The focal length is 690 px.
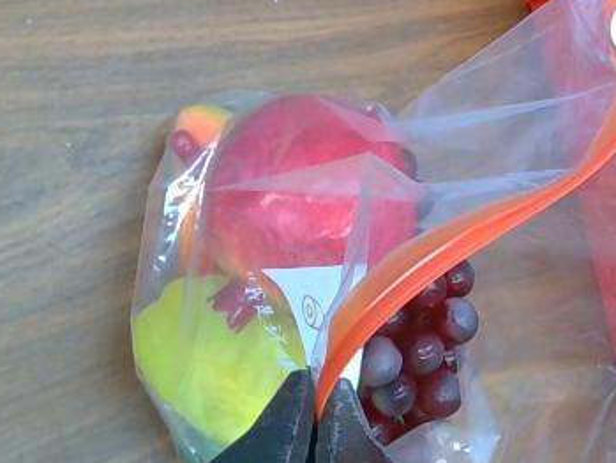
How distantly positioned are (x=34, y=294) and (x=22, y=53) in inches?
4.26

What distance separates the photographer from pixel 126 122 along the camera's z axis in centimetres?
33.7

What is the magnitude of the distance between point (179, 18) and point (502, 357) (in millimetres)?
260

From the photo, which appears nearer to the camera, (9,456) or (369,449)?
(369,449)

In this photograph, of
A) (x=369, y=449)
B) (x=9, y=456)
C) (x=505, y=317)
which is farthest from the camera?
(x=505, y=317)

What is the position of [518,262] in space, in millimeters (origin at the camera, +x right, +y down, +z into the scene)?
(128, 19, 412)

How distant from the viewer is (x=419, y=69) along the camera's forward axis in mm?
404

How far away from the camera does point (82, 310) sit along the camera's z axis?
319 mm

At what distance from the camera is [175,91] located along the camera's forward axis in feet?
1.142

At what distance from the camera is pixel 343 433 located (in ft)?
0.341

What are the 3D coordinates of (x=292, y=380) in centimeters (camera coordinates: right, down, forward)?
(-0.3, 2.9, 13.4)

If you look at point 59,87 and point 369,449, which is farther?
point 59,87

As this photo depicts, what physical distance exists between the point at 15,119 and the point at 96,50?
0.050m

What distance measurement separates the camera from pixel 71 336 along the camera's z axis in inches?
12.43

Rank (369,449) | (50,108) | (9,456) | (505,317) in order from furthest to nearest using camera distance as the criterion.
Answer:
(505,317) → (50,108) → (9,456) → (369,449)

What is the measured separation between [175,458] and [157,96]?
0.571 feet

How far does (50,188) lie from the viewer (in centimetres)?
32.0

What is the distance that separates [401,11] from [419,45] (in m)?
0.022

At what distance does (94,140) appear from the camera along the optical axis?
33.1 centimetres

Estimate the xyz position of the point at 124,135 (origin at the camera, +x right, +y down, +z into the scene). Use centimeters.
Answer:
(-8.6, -4.5, 33.6)

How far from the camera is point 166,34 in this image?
0.350 metres

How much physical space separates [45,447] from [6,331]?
5.4cm
